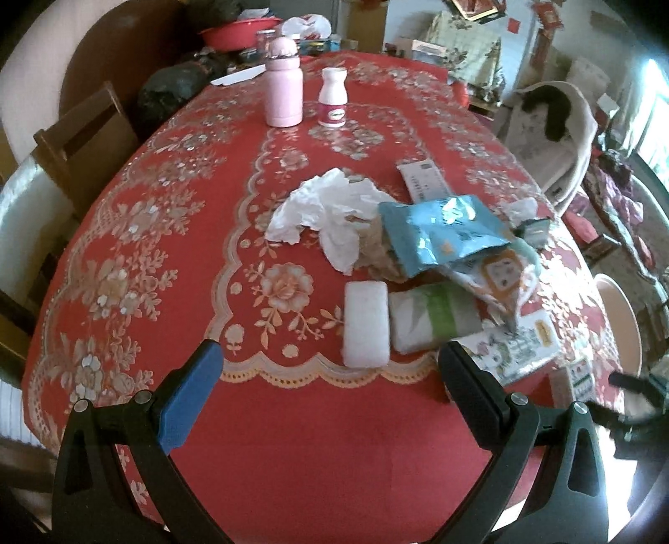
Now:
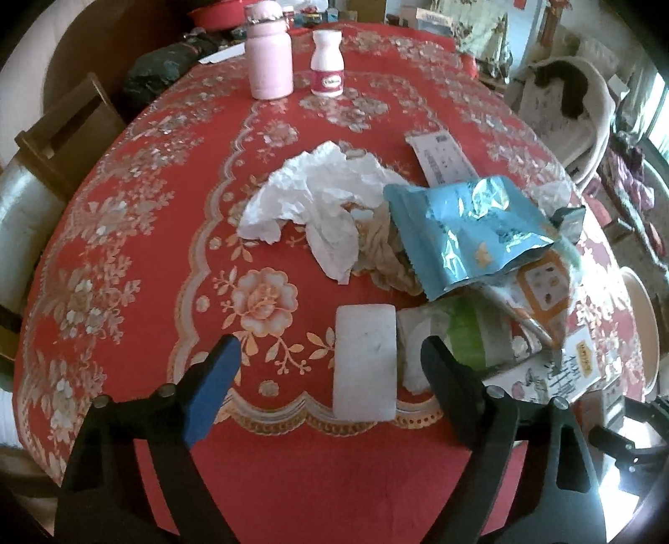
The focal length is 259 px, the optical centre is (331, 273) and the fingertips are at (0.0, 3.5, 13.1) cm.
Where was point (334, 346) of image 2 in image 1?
[341, 319]
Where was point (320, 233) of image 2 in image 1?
[330, 238]
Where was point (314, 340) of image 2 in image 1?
[325, 315]
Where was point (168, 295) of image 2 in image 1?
[204, 282]
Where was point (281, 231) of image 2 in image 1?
[300, 235]
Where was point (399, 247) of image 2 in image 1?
[389, 247]
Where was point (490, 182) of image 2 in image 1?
[459, 200]
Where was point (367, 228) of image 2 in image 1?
[366, 235]
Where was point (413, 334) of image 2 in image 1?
[400, 309]
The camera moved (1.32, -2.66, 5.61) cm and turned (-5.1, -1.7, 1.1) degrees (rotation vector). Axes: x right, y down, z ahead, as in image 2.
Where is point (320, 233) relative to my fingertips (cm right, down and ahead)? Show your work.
In image 1: (330, 238)
Lens distortion: small
Corrected for the turn = (330, 238) rotated by (5.1, 1.7, -1.1) degrees = (337, 214)
Parallax in y = 214 - 233 = -19 px
Pixels from centre = 214 - 273 = -59 px
Depth = (focal length × move down - pixels from centre × move ahead) / parallax = (259 × (-2.66) - (-59) × 5.61) / (-19) = (-688.94 - (-330.99)) / (-19) = -357.95 / (-19) = 18.8 cm
Right of the camera = (x - centre x) × depth / focal length = (320 - 331) × 18.8 / 259 = -0.8 cm
Down from the camera = (y - centre y) × depth / focal length = (233 - 273) × 18.8 / 259 = -2.9 cm
Offset = (right, down, depth) - fingertips = (-0.8, -2.9, 18.8) - (0.0, 3.5, 13.1) = (-0.8, -6.4, 5.7) cm
Between the fingers? no
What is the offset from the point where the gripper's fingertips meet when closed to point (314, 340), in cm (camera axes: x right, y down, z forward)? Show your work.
In image 1: (325, 315)
Lens distortion: small
Corrected for the turn = (325, 315) rotated by (5.1, 1.7, -1.1) degrees = (333, 292)
Parallax in y = 292 - 340 = -48 px
Pixels from centre = 292 - 273 = 19 px
Depth = (focal length × move down - pixels from centre × move ahead) / parallax = (259 × (-2.66) - 19 × 5.61) / (-48) = (-688.94 - 106.59) / (-48) = -795.53 / (-48) = 16.6 cm
Right of the camera = (x - centre x) × depth / focal length = (314 - 331) × 16.6 / 259 = -1.1 cm
Down from the camera = (y - centre y) × depth / focal length = (340 - 273) × 16.6 / 259 = 4.3 cm
Offset = (right, down, depth) - fingertips = (-1.1, 4.3, 16.6) - (0.0, 3.5, 13.1) = (-1.1, 0.8, 3.5) cm
Between the fingers? no
